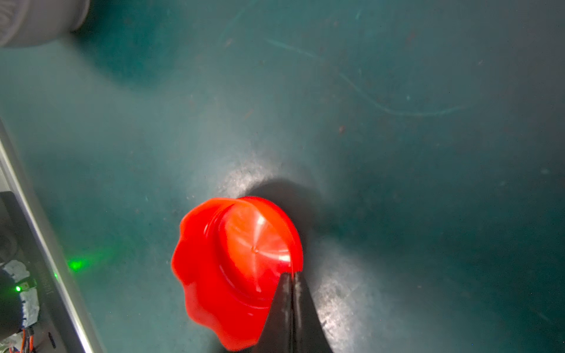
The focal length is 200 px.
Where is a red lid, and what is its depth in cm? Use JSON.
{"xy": [238, 246], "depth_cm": 12.6}
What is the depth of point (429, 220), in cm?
9.8
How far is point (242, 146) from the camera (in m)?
0.127
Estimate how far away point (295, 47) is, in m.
0.113
